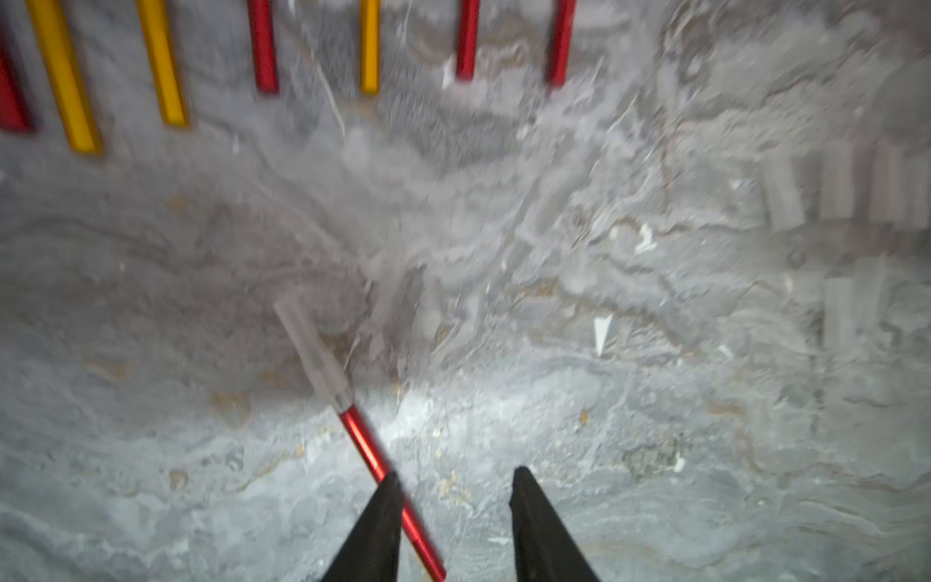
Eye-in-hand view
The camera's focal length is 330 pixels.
If I wanted my jaws lined up with the red knife at <367, 453>, how far would I slide sideways? (in millimetres) Digits only. Use signs: + is right. Answer: -39
What's the approach distance from the fingertips to the red knife at <367, 453>? (in millimetres) Digits only. Answer: 36
